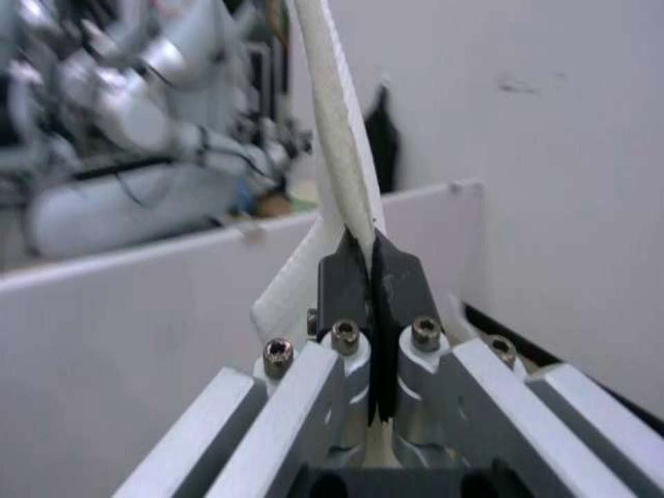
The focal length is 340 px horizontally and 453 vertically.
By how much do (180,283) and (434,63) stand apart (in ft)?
3.61

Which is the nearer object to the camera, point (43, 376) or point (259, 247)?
point (43, 376)

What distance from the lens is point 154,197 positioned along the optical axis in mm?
890

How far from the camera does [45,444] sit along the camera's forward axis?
1.712ft

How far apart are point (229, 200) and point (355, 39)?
88.3 cm

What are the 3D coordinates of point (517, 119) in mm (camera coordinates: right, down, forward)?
(584, -313, 1075)

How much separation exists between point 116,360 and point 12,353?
12.8 centimetres

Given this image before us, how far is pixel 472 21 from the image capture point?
3.756ft

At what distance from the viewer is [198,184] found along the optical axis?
96.1cm

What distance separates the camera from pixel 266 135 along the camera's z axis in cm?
101.4

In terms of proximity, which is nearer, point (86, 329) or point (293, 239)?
point (86, 329)

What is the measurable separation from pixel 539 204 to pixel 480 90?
1.149 feet

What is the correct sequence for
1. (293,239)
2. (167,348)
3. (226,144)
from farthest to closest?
(226,144) > (293,239) > (167,348)

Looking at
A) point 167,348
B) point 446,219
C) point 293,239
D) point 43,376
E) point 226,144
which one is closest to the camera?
point 43,376

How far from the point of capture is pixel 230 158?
2.920ft

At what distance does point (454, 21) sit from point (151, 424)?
1278 mm

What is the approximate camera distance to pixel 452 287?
1.19 meters

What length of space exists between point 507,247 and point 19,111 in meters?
2.36

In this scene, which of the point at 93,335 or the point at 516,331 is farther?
the point at 516,331

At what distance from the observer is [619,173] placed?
90.0 centimetres

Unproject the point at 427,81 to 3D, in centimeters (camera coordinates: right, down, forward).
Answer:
(36.2, -48.9, 130.1)

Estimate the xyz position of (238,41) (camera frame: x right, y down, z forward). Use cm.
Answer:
(-25.4, -41.4, 89.1)

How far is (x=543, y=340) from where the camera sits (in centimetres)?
108.0
